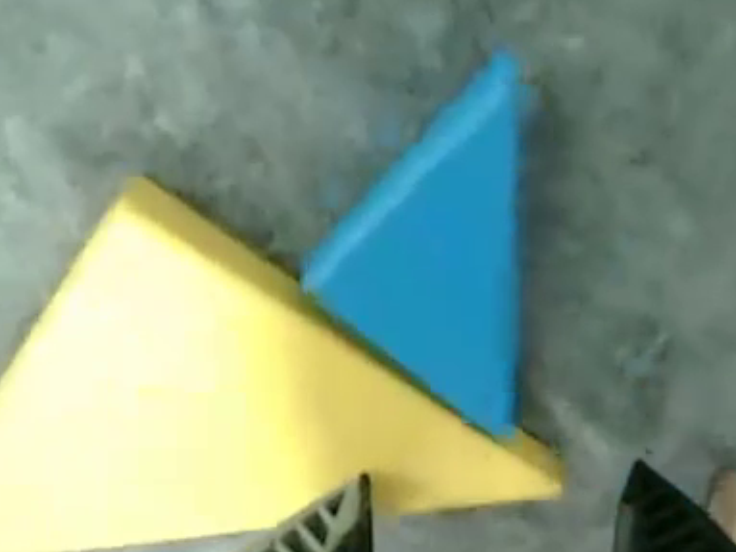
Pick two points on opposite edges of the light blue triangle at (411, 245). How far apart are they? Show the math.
Actual size ≈ 2.2 cm
Edge pixels: (321, 245), (515, 245)
Size in the image = 515 − 321 = 194 px
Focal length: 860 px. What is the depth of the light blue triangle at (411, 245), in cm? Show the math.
Distance = focal length × actual size ÷ size in the image = 860 × 2.2 ÷ 194 = 9.8 cm
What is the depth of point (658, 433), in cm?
12.1
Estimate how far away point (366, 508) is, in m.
0.117
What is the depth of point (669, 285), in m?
0.108
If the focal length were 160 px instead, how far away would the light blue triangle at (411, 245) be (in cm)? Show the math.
Distance = focal length × actual size ÷ size in the image = 160 × 2.2 ÷ 194 = 1.8 cm
